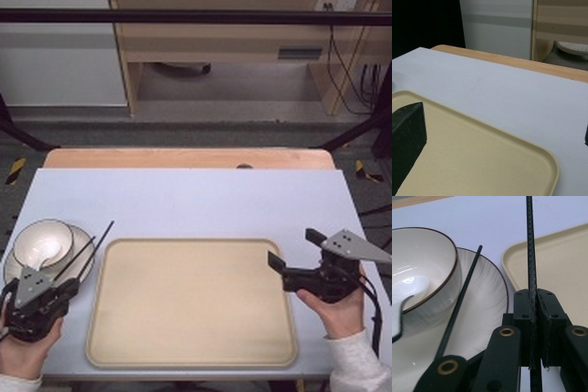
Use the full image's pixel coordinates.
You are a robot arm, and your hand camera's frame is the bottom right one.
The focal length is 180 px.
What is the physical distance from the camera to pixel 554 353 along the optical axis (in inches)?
3.00

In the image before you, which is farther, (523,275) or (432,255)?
(523,275)

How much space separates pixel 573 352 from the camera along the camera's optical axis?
6.0 cm

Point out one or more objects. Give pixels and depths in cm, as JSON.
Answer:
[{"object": "plate", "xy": [488, 285], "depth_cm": 21.2}, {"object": "bowl", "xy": [403, 257], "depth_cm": 20.4}]

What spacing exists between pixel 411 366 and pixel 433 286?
83 millimetres

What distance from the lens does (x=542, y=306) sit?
0.280 feet

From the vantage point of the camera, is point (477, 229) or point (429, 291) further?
point (477, 229)

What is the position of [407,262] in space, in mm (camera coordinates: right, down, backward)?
(-89, -34, -208)

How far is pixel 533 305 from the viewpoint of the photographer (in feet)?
0.304

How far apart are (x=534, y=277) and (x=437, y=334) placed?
13.1cm

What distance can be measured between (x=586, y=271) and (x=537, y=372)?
186mm

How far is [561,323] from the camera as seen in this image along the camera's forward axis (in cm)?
7.4

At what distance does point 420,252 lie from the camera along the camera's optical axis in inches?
8.06

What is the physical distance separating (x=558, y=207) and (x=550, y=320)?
323mm

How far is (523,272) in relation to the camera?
232 millimetres

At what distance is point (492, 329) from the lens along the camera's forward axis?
177mm

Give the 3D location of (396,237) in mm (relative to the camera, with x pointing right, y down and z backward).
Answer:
(-94, -58, -195)

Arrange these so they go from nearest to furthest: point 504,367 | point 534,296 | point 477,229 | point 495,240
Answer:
point 504,367 → point 534,296 → point 495,240 → point 477,229
